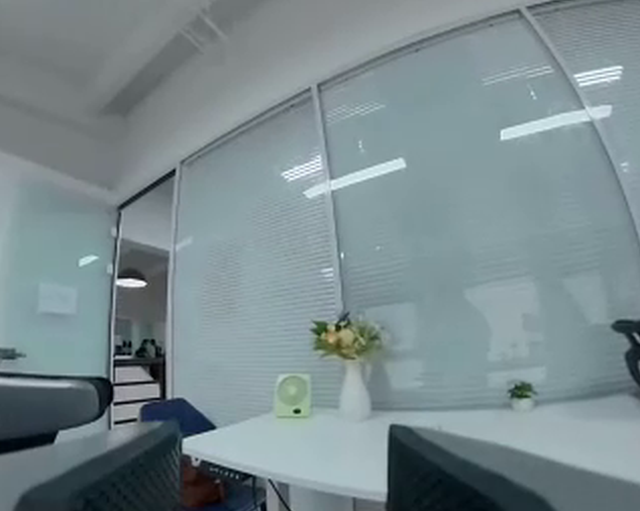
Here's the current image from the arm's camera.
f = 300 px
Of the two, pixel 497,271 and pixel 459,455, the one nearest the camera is pixel 459,455.
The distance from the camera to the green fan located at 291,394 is 99.8 centimeters.
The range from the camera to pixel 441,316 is 101.4 centimeters.
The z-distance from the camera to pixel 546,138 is 96.1 centimeters.
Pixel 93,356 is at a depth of 182.7 centimeters.
